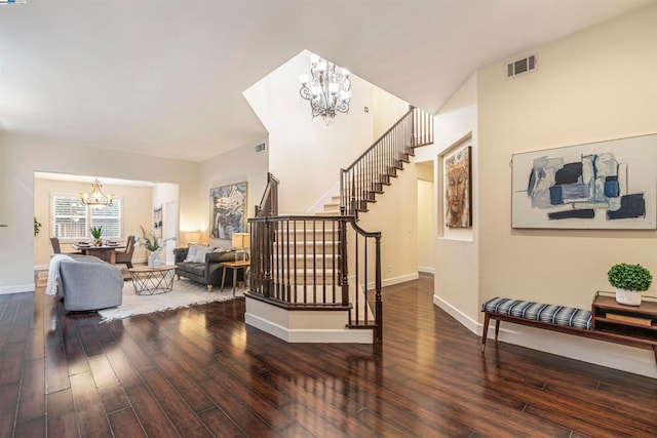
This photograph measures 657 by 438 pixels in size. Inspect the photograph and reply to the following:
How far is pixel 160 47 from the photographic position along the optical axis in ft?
10.6

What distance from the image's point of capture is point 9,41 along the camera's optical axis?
3057mm

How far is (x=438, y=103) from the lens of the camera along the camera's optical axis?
4590 mm

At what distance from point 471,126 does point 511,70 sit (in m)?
0.69

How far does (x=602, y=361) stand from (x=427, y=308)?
217 cm

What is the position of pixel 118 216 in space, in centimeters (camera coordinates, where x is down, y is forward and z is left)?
(-7, 1103, 759)

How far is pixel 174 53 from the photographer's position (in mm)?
3377

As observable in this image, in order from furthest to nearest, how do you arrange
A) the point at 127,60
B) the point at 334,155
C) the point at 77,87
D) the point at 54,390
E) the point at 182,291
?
the point at 334,155 > the point at 182,291 > the point at 77,87 > the point at 127,60 > the point at 54,390

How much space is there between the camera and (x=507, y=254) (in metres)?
3.39

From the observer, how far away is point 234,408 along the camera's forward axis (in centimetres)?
217

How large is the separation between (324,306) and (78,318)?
362cm

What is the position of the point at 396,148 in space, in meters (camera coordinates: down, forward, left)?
(-1.54, 6.65, -1.49)

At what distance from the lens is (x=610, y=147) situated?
2.74 metres

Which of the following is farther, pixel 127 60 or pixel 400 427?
pixel 127 60

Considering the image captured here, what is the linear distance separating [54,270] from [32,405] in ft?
10.6

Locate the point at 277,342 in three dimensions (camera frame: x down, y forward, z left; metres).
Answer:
(1.37, 3.38, 0.56)

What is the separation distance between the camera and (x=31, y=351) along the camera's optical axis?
315cm

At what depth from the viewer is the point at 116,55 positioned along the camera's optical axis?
338cm

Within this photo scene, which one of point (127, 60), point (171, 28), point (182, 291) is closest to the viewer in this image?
point (171, 28)

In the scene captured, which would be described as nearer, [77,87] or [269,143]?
[77,87]

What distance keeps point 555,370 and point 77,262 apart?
612cm

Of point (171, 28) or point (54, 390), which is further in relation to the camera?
point (171, 28)

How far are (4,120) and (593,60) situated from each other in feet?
28.0
